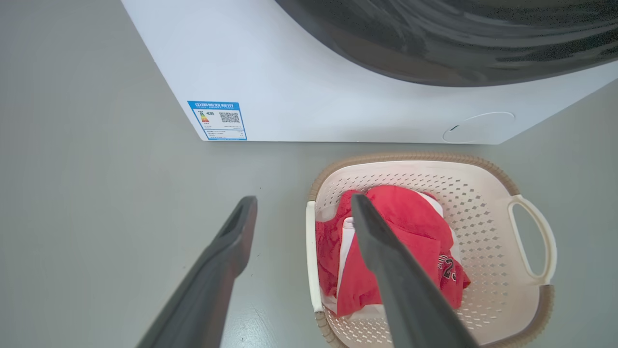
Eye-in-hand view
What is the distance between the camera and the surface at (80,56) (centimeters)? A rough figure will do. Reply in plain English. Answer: The depth is 42 centimeters.
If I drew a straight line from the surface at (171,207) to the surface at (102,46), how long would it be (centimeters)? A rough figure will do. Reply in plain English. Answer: Around 36 centimeters.
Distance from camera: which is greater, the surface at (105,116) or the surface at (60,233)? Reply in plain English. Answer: The surface at (105,116) is deeper.
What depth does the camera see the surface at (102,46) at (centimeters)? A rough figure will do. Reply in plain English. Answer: It's about 43 centimeters away.
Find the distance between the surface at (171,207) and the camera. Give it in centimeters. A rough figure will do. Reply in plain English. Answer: About 34 centimeters.
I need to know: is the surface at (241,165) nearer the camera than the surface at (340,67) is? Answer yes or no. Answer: No.
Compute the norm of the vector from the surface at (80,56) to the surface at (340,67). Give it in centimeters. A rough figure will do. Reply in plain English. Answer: Roughly 50 centimeters in a straight line.
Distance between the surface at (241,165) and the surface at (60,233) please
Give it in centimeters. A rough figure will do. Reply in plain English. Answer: approx 27 centimeters
